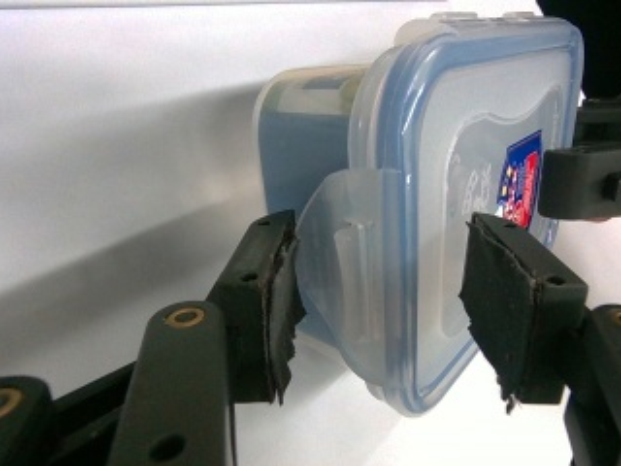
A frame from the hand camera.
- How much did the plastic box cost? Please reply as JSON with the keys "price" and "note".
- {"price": null, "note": "The price can't be told from the photo."}
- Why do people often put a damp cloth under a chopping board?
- It keeps the board from sliding around while they cut.
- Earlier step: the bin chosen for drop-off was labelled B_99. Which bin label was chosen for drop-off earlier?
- The bin chosen for drop-off was labelled B_99.
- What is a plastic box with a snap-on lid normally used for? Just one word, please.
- Storage
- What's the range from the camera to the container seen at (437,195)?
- 9.0 centimetres
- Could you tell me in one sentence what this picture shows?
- A black robotic gripper is positioned around a translucent plastic box with a clip-on lid, resting on its side on a white surface.
